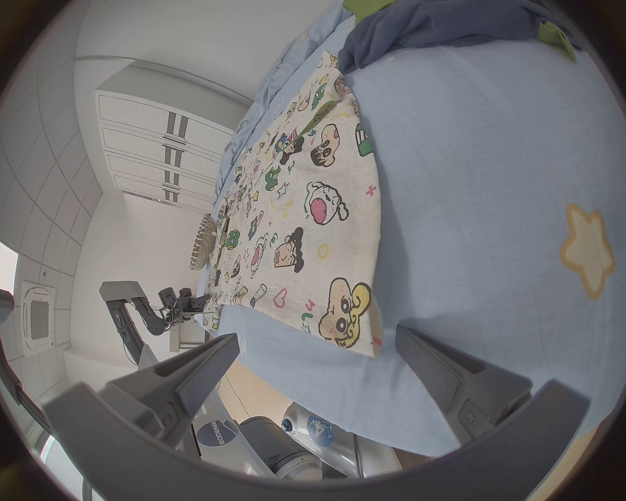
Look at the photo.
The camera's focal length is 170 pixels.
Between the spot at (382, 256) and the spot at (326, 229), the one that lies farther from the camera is the spot at (326, 229).
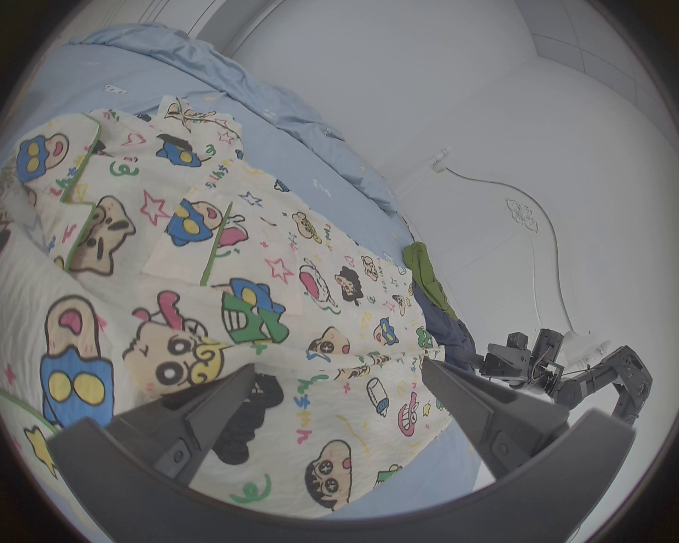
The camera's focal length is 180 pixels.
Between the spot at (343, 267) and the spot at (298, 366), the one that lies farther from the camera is the spot at (343, 267).
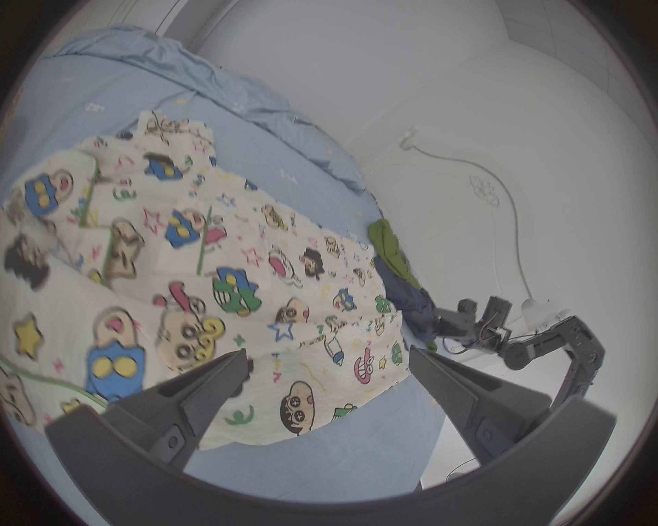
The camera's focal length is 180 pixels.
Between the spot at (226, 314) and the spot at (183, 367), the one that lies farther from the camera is the spot at (226, 314).
